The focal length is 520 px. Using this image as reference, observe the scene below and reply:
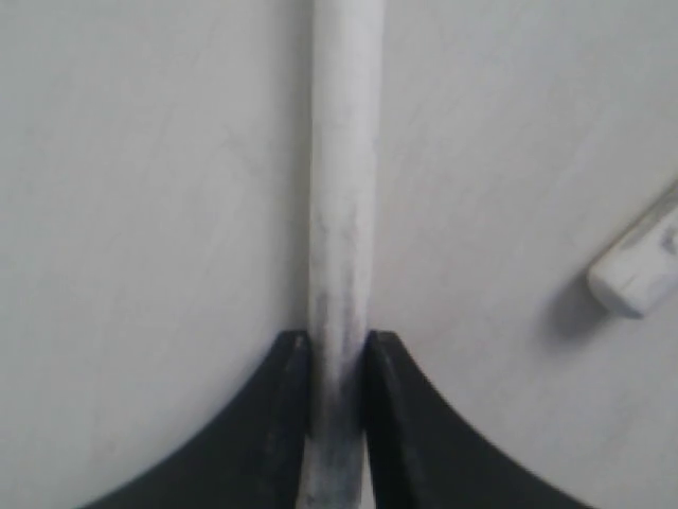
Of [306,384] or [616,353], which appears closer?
[306,384]

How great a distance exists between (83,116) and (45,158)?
13 millimetres

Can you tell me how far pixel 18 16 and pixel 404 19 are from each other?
8.4 centimetres

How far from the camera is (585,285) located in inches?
4.88

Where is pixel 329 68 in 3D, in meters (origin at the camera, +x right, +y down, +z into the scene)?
(-0.001, -0.034, 0.111)

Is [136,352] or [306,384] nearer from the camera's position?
[306,384]

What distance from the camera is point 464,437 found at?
7.6 centimetres

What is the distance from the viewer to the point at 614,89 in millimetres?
115

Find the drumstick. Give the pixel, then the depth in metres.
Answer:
[344,159], 0.113 metres

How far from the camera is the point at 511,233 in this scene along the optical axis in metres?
0.12

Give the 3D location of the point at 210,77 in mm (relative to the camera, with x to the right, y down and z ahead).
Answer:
(-28, -34, 116)

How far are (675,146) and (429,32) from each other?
0.06 metres

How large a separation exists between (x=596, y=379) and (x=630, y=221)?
39 millimetres

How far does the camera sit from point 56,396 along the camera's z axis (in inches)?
5.17

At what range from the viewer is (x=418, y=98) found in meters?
0.12

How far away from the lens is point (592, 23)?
0.11 metres

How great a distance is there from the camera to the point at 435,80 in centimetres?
11.5
